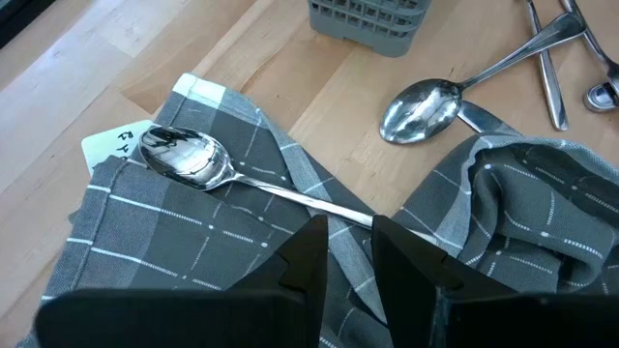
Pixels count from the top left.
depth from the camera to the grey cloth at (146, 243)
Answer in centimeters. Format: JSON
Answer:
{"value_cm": 17.8}
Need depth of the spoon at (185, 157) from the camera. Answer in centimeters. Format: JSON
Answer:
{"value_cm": 20.0}
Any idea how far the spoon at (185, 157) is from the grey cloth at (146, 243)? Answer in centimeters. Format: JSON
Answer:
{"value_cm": 5.7}
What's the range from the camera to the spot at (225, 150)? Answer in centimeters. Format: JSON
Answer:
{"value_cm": 22.7}
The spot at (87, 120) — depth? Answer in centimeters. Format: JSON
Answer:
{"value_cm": 23.7}
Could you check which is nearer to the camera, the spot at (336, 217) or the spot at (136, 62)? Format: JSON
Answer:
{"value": "spot at (336, 217)"}
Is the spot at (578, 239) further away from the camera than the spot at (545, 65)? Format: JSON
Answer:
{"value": false}
